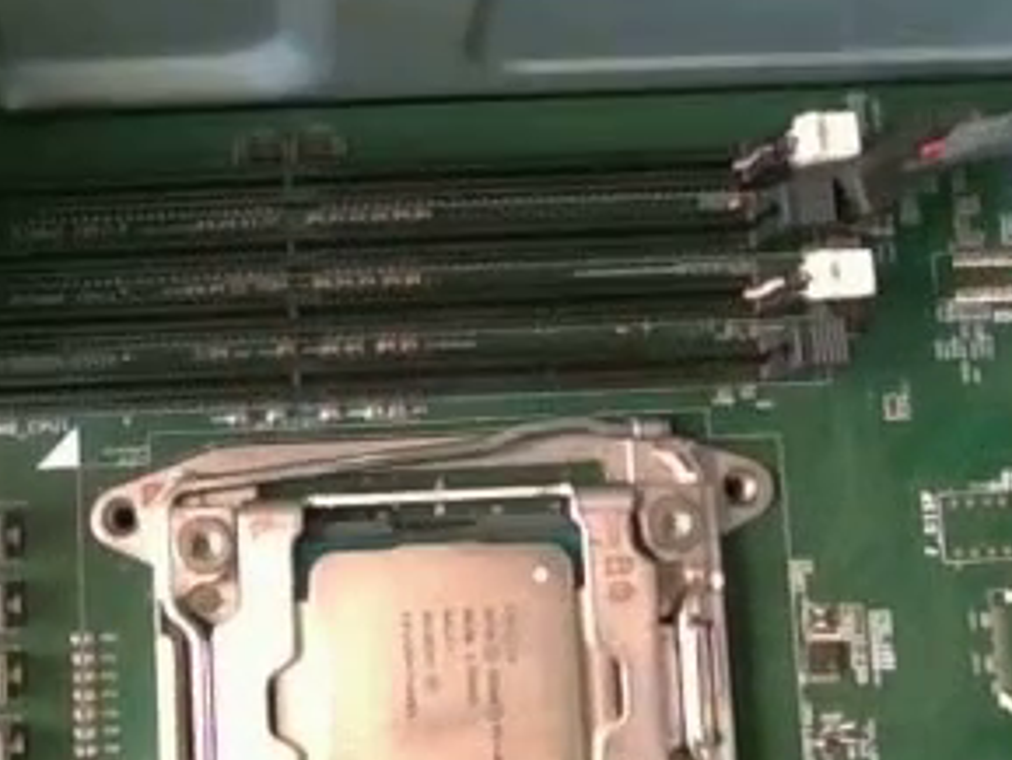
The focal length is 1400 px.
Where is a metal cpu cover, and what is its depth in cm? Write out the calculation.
Position in the image: (611, 677)
Edges: (162, 703), (729, 681)
Size in the image = √((729 - 162)² + (703 - 681)²) = 567 px
Physical size ≈ 8.2 cm
Depth = focal length · physical size / size in the image = 1400 · 8.2 / 567 = 20.2 cm
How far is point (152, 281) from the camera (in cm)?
21.5
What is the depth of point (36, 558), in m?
0.21
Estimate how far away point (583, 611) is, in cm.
20.4
